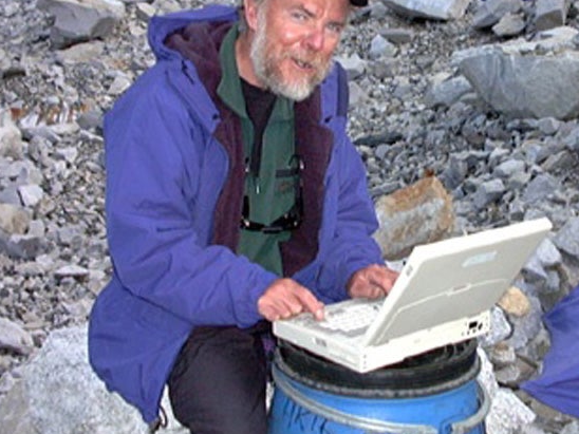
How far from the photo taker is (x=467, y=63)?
28.5 ft

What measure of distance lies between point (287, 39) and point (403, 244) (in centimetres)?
278

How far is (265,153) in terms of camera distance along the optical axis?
283 centimetres

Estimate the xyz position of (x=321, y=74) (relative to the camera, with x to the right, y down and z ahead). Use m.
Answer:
(0.09, -0.38, 2.73)

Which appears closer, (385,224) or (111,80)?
(385,224)

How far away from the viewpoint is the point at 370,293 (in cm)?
270

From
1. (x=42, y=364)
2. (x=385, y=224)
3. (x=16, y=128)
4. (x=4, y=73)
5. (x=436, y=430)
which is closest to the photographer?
(x=436, y=430)

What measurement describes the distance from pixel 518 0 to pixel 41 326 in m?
7.82

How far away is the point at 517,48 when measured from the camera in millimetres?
8674

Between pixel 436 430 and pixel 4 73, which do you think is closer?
pixel 436 430

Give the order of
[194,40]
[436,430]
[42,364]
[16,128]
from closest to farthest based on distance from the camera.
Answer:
[436,430], [194,40], [42,364], [16,128]

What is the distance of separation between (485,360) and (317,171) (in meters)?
1.33

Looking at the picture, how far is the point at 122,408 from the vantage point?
3239 mm

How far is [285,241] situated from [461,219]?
4.13 meters

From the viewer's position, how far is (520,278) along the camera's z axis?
15.2 ft

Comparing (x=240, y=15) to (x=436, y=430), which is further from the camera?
(x=240, y=15)

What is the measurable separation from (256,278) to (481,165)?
5.61 meters

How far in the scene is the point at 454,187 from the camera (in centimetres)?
769

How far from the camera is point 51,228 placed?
7690mm

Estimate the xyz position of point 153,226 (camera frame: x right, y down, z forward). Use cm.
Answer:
(-31, 2, 243)

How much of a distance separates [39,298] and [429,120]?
4.25 meters

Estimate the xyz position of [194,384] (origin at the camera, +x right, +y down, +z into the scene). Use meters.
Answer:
(-0.22, 0.39, 2.48)

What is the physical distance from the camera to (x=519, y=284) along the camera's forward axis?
4554 mm
